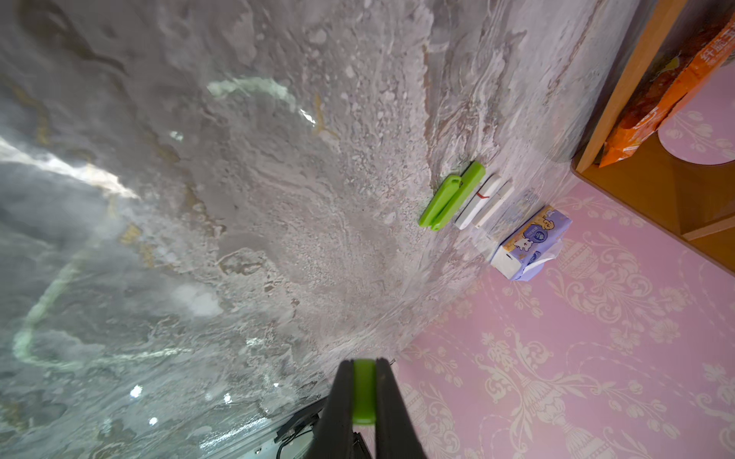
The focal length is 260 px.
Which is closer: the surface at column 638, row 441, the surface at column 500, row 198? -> The surface at column 500, row 198.
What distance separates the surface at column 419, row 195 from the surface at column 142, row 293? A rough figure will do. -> 15 centimetres.
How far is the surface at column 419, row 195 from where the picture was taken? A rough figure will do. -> 18 centimetres.
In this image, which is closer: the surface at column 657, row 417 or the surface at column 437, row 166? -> The surface at column 437, row 166.
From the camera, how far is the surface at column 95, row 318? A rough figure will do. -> 9 centimetres.
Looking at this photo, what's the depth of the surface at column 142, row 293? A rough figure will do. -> 10 centimetres.
